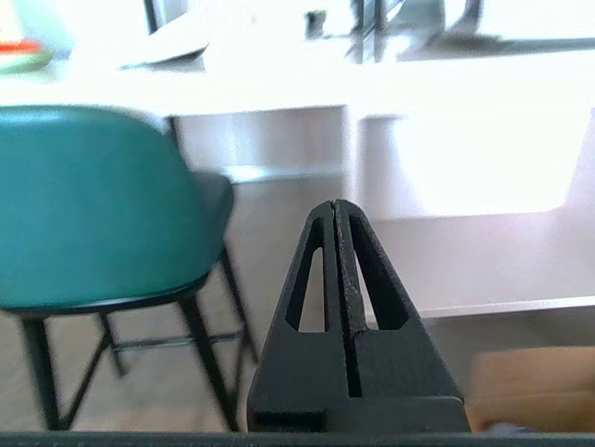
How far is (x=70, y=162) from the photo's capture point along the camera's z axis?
45.8cm

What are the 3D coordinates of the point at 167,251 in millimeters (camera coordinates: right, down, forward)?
(-184, 39, 568)

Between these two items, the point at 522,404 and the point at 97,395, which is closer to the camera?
the point at 522,404

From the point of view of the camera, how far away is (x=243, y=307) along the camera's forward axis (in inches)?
41.92

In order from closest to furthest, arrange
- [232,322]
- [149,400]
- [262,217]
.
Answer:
1. [149,400]
2. [232,322]
3. [262,217]

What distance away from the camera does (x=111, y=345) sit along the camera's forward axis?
42.67 inches

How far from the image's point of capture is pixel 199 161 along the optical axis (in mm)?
2414

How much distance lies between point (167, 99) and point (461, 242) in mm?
643

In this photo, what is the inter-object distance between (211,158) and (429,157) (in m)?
1.764

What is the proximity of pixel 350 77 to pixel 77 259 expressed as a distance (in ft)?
1.407

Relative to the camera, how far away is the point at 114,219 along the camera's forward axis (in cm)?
51.3

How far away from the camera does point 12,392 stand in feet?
3.744

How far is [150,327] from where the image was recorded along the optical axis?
1.358 meters

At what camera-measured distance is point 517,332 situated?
105.5 centimetres

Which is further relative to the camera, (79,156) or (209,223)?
(209,223)

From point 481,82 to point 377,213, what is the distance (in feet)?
1.624

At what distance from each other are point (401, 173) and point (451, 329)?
47.8 centimetres

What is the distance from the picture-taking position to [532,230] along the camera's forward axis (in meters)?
0.854

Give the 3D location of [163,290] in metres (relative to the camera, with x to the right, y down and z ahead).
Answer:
(-0.205, 0.104, 0.616)

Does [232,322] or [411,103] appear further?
[232,322]

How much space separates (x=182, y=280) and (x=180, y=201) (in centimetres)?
14.1

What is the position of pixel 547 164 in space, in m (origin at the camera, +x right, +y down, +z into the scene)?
(0.568, -0.133, 0.896)

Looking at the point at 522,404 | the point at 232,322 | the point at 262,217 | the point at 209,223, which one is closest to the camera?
the point at 209,223
